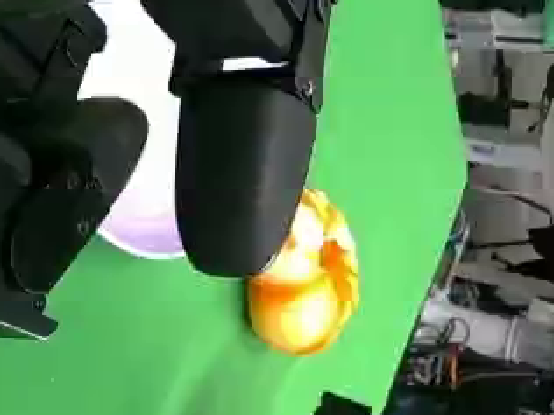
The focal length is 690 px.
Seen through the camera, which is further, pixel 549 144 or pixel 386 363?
pixel 549 144

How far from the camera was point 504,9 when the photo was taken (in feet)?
3.32

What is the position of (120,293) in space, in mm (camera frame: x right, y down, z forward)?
(-75, 41, 330)

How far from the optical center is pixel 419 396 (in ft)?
9.96

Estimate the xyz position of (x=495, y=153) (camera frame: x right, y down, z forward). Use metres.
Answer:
(0.431, -0.111, 1.395)

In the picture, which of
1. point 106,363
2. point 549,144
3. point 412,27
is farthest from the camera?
point 549,144

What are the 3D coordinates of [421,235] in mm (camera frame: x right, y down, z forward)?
(148, 27, 733)

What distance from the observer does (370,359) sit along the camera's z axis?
25.65 inches

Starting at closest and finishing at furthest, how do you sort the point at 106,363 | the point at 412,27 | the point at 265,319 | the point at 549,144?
the point at 106,363, the point at 265,319, the point at 412,27, the point at 549,144

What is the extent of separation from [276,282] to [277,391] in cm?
11.3

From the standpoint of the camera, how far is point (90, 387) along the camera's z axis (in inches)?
12.77

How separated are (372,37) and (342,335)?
0.798ft

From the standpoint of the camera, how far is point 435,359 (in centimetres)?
299.5

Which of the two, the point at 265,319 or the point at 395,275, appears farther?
the point at 395,275

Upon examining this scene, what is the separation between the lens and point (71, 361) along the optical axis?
309 mm

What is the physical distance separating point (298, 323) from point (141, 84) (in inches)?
7.31

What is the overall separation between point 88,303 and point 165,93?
105mm

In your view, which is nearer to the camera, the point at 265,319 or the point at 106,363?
the point at 106,363

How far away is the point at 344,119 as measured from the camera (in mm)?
520

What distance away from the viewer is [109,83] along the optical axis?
0.968 ft

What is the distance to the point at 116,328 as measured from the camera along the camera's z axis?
13.14 inches

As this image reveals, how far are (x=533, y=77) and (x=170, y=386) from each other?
340.4 centimetres

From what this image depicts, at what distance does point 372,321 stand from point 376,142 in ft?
0.55
